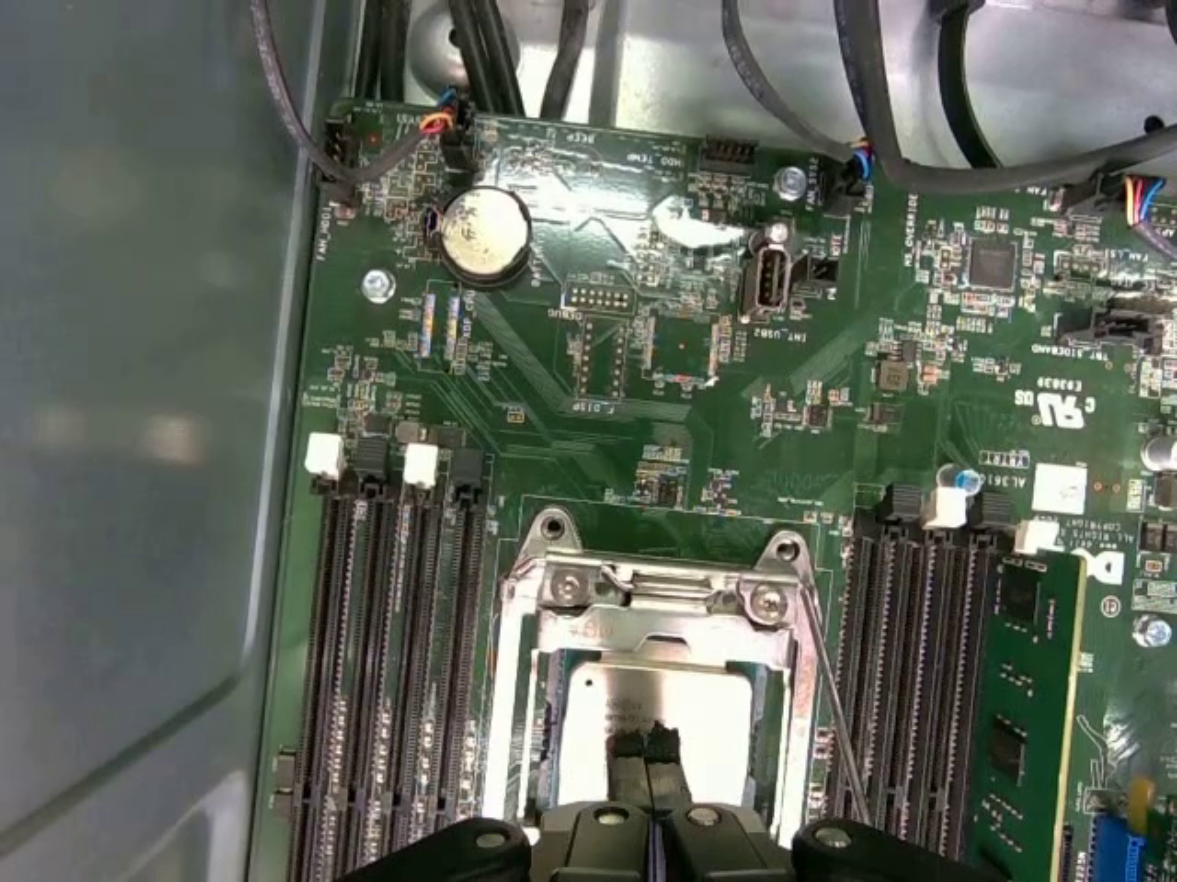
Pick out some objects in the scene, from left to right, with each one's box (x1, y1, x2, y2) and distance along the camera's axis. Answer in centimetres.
- green motherboard: [250, 118, 1177, 882]; 17.2 cm
- black cable: [250, 0, 425, 184]; 13.0 cm
- black memory slot: [289, 496, 355, 882]; 16.7 cm
- black cable: [355, 0, 383, 99]; 18.3 cm
- silver screw: [360, 268, 395, 305]; 16.9 cm
- black cable: [379, 0, 412, 101]; 18.5 cm
- black memory slot: [388, 485, 443, 851]; 16.8 cm
- black cable: [449, 0, 502, 112]; 18.1 cm
- black cable: [473, 0, 524, 116]; 18.2 cm
- black cable: [539, 0, 590, 119]; 18.8 cm
- silver screw: [688, 807, 721, 827]; 11.1 cm
- black cable: [721, 0, 853, 162]; 12.9 cm
- silver screw: [750, 584, 785, 623]; 16.8 cm
- silver screw: [774, 165, 807, 202]; 17.2 cm
- silver screw: [815, 827, 851, 849]; 10.1 cm
- black cable: [835, 0, 1177, 195]; 12.2 cm
- black cable: [938, 0, 1000, 167]; 18.0 cm
- silver screw: [1133, 614, 1173, 649]; 17.7 cm

